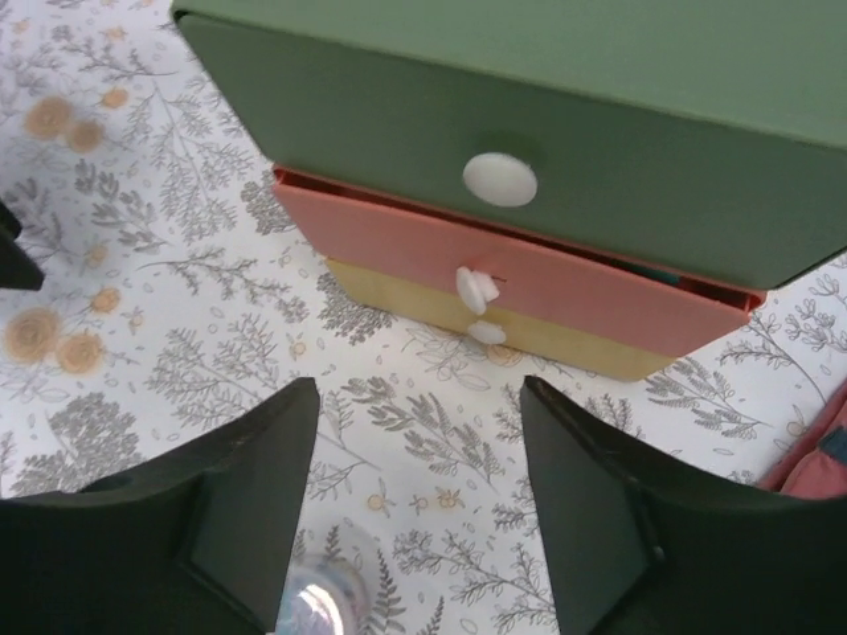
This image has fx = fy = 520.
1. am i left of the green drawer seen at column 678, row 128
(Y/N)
Y
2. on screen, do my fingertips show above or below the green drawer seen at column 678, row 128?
below
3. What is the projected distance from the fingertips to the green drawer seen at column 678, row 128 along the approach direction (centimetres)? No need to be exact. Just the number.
3
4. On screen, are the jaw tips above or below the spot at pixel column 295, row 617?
above
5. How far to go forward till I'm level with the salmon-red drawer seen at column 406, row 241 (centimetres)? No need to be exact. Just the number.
8
